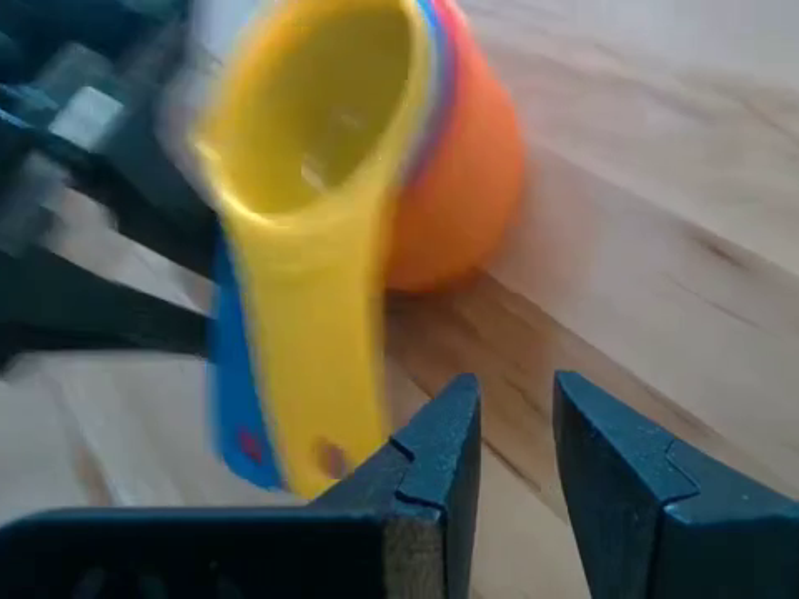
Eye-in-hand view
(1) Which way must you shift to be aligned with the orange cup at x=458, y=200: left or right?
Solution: left
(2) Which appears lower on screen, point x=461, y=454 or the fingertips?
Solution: point x=461, y=454
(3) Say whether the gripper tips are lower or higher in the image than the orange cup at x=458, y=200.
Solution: lower
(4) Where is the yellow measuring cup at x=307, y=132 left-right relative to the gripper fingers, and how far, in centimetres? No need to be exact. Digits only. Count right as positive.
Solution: -6
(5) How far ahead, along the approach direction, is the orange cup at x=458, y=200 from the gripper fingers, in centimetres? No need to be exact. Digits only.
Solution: 5
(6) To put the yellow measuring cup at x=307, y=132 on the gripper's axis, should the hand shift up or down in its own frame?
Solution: up
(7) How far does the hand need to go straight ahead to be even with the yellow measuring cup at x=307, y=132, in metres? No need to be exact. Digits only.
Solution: 0.08
